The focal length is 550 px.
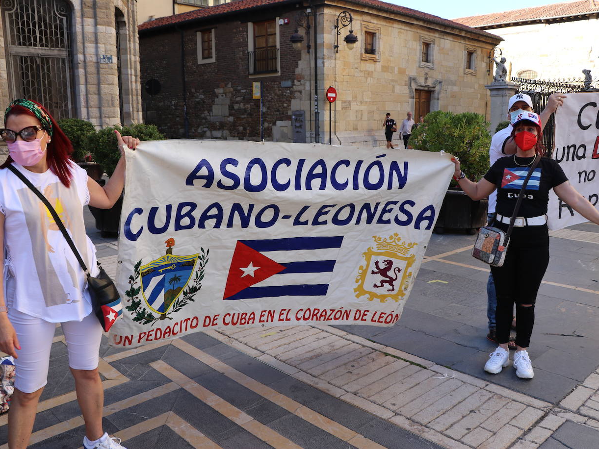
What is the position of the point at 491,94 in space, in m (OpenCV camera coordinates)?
(5.12, -3.46, 14.52)

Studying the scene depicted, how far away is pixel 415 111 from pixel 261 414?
85.8 feet

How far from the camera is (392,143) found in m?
26.1

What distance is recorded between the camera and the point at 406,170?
4092 millimetres

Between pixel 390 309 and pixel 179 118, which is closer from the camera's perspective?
pixel 390 309

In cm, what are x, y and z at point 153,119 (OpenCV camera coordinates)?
(-832, -599, 3114)

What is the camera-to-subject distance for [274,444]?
3.25 meters

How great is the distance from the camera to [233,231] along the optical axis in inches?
145

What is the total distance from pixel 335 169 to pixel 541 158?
1.51 m

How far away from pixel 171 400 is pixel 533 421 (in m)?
2.39

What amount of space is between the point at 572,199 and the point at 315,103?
786 inches

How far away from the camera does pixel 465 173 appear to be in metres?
9.08

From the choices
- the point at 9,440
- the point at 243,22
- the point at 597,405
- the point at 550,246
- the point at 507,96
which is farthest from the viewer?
the point at 243,22

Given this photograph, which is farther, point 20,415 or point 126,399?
point 126,399

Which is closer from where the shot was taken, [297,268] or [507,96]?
[297,268]

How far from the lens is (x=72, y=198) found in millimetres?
2875

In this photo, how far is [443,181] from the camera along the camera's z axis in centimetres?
417

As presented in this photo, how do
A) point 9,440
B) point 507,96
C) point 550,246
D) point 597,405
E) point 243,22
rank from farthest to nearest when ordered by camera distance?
point 243,22 → point 507,96 → point 550,246 → point 597,405 → point 9,440

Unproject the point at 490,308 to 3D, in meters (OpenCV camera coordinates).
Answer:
(1.67, 0.73, 4.76)

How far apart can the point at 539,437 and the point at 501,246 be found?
4.24 feet

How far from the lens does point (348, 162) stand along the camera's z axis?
3.95 metres

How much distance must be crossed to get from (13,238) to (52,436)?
1.39 meters

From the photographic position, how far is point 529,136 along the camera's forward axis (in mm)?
3864
